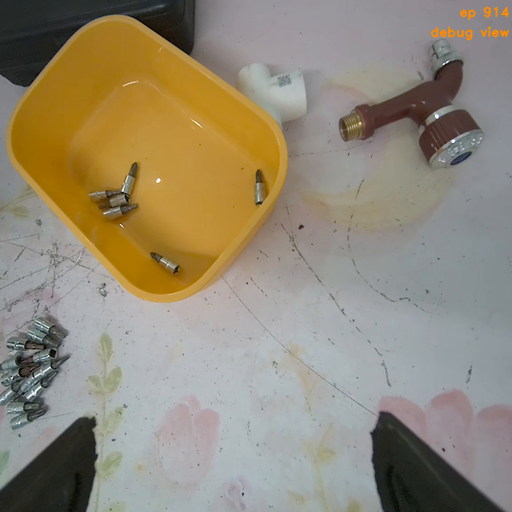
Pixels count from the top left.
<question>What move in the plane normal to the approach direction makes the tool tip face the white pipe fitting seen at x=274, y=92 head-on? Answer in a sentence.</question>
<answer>For the TCP to aim directly at the white pipe fitting seen at x=274, y=92, the required in-plane correction is 35 mm right and 94 mm up.</answer>
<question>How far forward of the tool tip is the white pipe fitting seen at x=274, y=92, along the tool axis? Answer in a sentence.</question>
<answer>The remaining forward travel before the fingers are even with the white pipe fitting seen at x=274, y=92 is 231 mm.</answer>
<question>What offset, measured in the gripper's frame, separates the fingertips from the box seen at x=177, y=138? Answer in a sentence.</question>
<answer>The arm brings its fingertips to the box seen at x=177, y=138 by translating the gripper 58 mm left, 55 mm up and 266 mm forward.</answer>
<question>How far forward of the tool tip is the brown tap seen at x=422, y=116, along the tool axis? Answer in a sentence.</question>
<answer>Along the tool axis, the brown tap seen at x=422, y=116 sits beyond the tool tip by 211 mm.</answer>
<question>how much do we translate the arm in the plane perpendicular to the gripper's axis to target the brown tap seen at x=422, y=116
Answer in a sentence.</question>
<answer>You point straight at the brown tap seen at x=422, y=116 after moving 157 mm right and 77 mm up.</answer>
